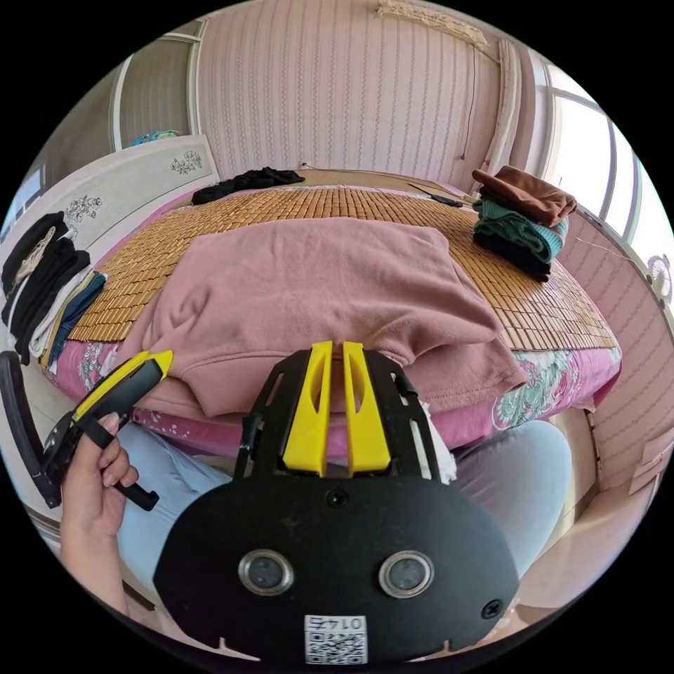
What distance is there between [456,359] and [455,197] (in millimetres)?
1340

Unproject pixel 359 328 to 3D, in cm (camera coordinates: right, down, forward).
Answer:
(1.9, -1.4, 17.3)

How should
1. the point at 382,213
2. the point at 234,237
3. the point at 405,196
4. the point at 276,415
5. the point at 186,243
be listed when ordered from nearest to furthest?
the point at 276,415 < the point at 234,237 < the point at 186,243 < the point at 382,213 < the point at 405,196

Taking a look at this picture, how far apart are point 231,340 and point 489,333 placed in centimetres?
24.1

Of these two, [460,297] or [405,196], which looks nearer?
[460,297]

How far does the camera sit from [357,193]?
2.117 feet

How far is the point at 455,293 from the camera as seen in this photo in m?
0.184

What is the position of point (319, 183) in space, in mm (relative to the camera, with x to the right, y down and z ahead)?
(-91, -802, 796)

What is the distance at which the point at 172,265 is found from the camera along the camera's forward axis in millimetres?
306

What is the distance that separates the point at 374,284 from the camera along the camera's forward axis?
211 mm

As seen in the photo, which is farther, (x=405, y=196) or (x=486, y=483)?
(x=405, y=196)

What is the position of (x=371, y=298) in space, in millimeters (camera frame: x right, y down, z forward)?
(35, -46, 198)

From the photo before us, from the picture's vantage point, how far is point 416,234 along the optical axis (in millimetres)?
275

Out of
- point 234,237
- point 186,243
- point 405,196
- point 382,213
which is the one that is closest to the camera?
point 234,237

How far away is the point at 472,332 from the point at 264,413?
0.178 meters

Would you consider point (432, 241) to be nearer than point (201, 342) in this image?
No

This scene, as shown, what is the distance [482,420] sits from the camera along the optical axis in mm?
178

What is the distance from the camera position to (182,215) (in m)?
0.599

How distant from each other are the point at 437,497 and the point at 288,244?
285 millimetres

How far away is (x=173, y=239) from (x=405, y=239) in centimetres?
62.3

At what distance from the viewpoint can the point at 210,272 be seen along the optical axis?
21.7 cm

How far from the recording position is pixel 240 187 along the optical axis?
29.88 inches

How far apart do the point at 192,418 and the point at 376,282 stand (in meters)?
0.237
